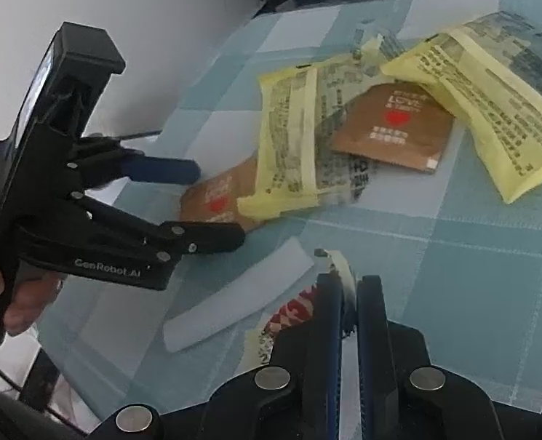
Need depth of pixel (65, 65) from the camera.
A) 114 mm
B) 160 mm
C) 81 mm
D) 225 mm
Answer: B
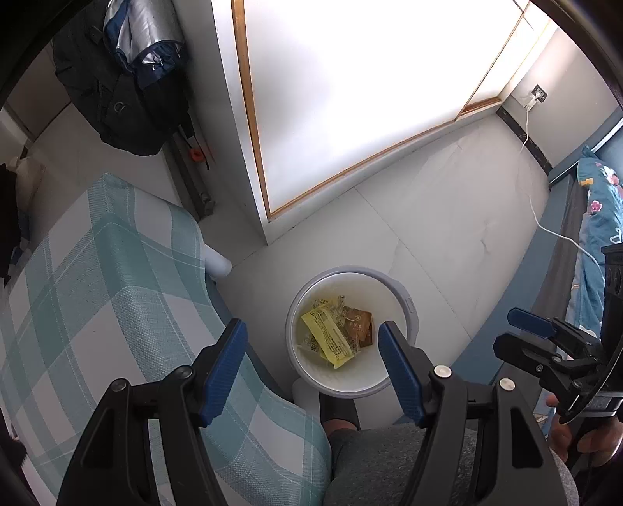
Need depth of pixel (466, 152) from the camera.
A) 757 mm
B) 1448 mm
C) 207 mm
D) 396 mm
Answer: A
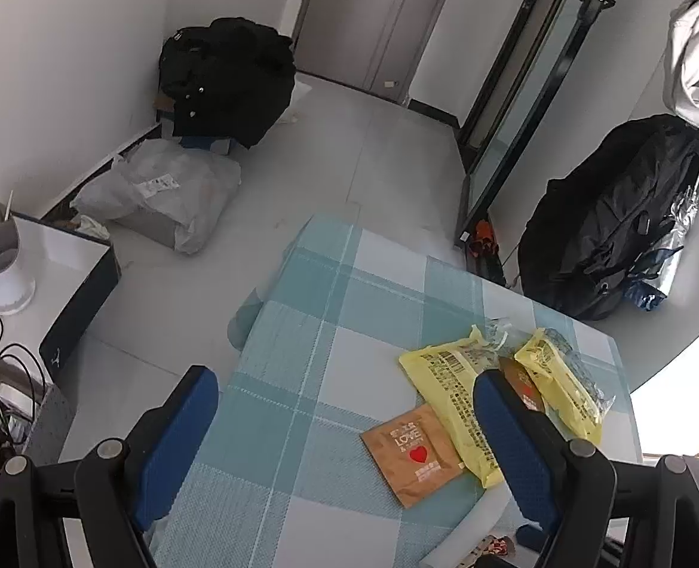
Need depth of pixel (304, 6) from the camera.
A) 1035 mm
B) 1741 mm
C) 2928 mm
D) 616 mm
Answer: B
